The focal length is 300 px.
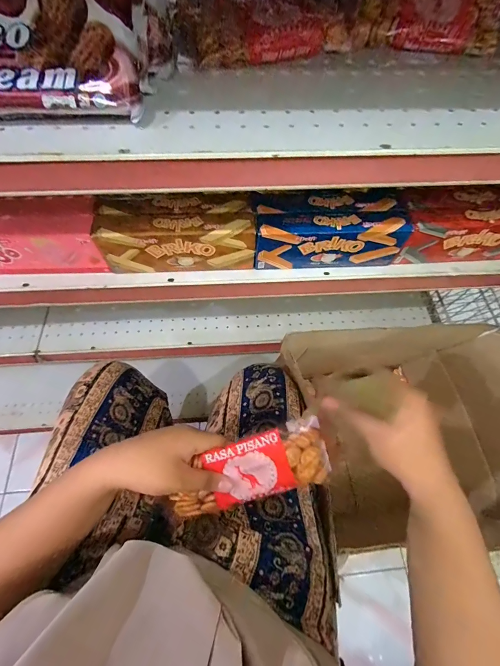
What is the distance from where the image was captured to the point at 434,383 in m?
0.727

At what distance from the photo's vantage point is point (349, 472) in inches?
32.74

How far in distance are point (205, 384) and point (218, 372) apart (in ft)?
0.177

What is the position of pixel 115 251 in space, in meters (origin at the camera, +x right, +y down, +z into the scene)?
(-0.188, -0.114, 0.415)

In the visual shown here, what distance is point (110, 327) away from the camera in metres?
0.666

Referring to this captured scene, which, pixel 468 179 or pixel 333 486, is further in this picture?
pixel 333 486

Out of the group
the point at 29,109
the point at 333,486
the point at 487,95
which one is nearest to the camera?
the point at 29,109

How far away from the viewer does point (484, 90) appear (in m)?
0.335

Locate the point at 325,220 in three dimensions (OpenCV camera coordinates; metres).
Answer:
(0.100, -0.151, 0.400)

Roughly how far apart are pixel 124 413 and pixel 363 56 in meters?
0.592

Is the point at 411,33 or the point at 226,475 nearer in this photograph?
the point at 226,475

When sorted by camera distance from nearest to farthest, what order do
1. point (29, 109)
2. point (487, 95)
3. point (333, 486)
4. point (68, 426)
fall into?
point (29, 109) → point (487, 95) → point (68, 426) → point (333, 486)

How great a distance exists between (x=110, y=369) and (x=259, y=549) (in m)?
0.362

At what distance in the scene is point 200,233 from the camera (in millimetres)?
390

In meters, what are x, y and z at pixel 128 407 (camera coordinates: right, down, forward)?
(-0.204, 0.125, 0.497)

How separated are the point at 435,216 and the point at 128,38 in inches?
15.74

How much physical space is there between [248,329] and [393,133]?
455mm

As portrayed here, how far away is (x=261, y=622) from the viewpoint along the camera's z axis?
9.61 inches

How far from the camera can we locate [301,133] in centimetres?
29.1

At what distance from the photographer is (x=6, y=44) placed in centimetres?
24.5

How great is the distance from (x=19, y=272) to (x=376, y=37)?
1.837 ft

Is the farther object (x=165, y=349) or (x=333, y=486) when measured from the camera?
(x=333, y=486)

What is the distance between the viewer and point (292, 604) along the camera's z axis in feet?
1.156
